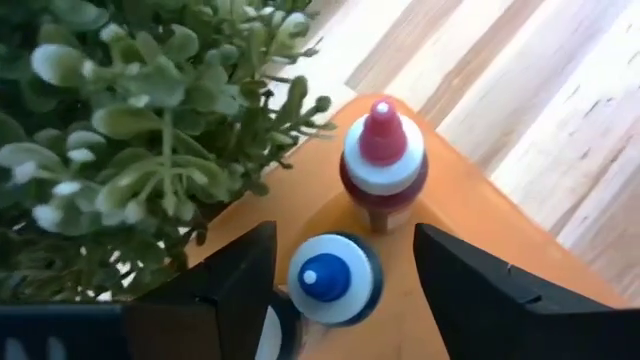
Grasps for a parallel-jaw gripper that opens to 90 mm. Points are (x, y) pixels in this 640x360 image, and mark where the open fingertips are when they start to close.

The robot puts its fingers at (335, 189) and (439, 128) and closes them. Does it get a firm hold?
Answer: Yes

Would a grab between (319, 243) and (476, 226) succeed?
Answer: No

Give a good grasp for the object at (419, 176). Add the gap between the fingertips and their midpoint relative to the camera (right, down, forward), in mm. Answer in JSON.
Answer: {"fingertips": [[316, 176], [454, 139]], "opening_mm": 51, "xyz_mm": [22, -9, 117]}

